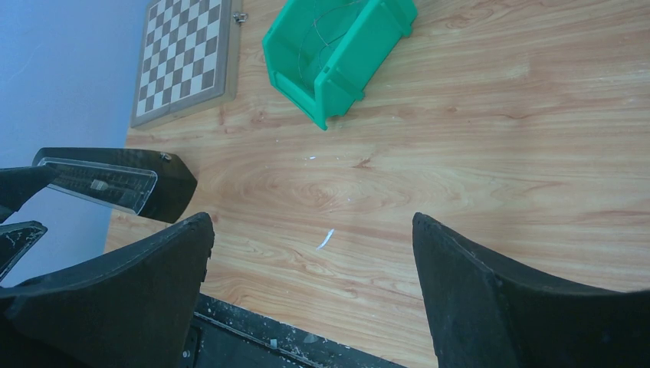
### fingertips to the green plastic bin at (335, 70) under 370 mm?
Yep.

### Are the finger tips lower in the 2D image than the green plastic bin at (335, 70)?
Yep.

